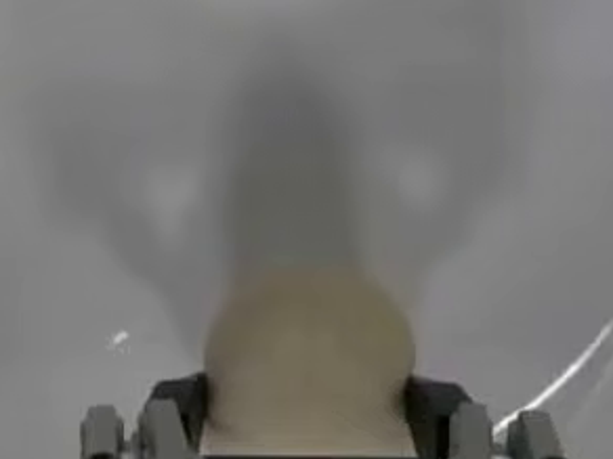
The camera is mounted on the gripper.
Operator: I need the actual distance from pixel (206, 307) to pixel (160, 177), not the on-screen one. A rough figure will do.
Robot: 0.05 meters
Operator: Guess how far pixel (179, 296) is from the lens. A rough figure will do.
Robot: 0.26 meters
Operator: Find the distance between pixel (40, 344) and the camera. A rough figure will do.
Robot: 0.25 meters
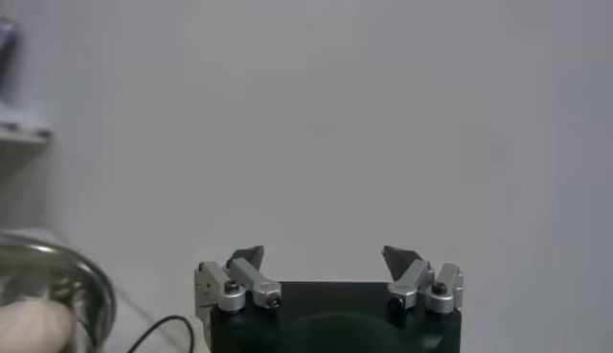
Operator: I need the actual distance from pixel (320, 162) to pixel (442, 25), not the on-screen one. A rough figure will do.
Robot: 0.22 meters
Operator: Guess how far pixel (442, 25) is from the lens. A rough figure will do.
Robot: 0.36 meters
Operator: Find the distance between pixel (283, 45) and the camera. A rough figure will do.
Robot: 0.47 meters
